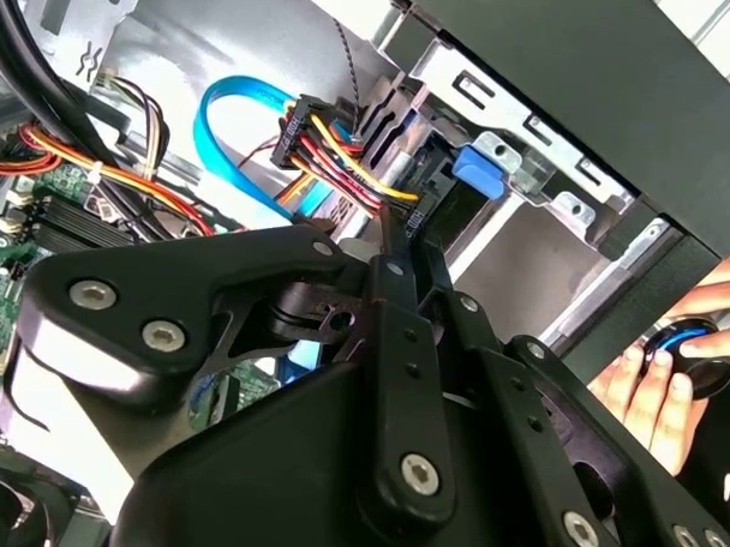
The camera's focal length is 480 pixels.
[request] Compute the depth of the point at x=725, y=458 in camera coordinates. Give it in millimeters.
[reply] Estimated at 464 millimeters.
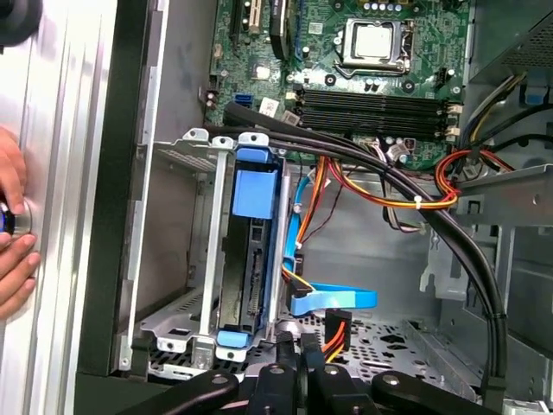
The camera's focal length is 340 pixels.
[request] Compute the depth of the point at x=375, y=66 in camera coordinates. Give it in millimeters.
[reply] Estimated at 326 millimeters.
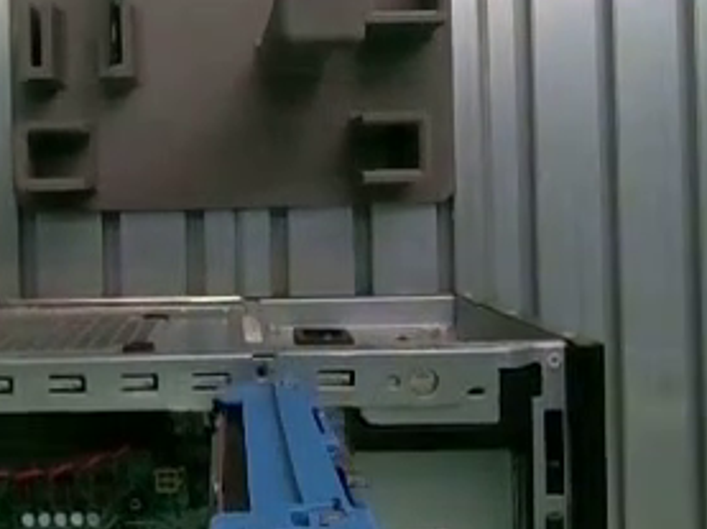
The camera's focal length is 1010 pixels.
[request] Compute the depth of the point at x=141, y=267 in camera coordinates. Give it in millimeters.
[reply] Estimated at 472 millimeters.
